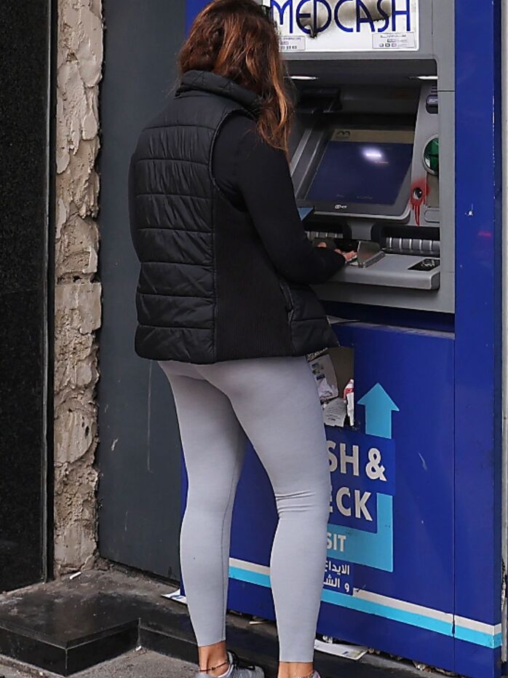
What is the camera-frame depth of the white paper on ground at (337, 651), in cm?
640.8
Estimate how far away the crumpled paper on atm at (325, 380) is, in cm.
635.1
